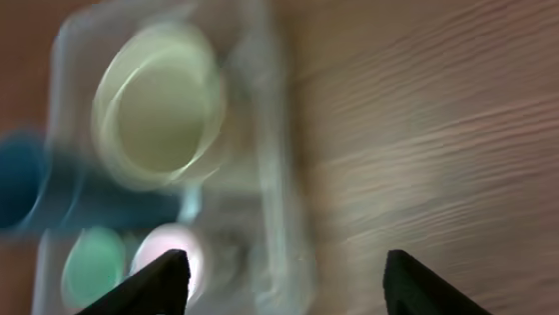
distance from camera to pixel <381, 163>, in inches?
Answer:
Approx. 14.3in
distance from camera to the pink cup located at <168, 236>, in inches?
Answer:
Approx. 12.5in
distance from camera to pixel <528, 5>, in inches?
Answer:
Approx. 13.3in
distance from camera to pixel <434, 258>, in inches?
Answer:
Approx. 12.9in
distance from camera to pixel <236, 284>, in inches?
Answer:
Approx. 15.8in
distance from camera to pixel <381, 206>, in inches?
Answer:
Approx. 14.0in
